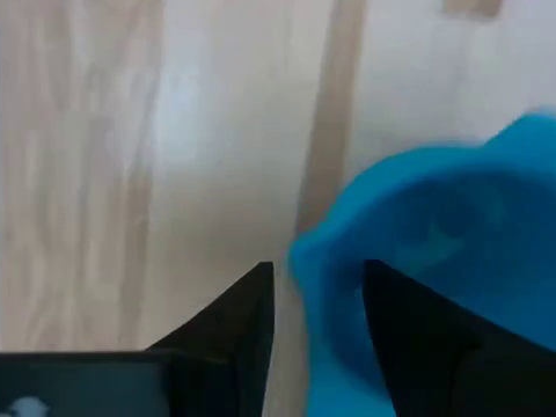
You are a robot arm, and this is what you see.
Alignment to the light blue cup near (484, 218), two components please: lateral and vertical. (in centimetres) Answer in a sentence.
You point straight at the light blue cup near (484, 218) after moving 5.0 centimeters to the right and 1.6 centimeters up.
Please estimate how far the light blue cup near (484, 218) lies ahead of the gripper tips along its pointing axis. (in centimetres) Answer in a sentence.
Moving straight along its axis, the tool tip reaches the level of the light blue cup near (484, 218) after 0.8 centimeters.
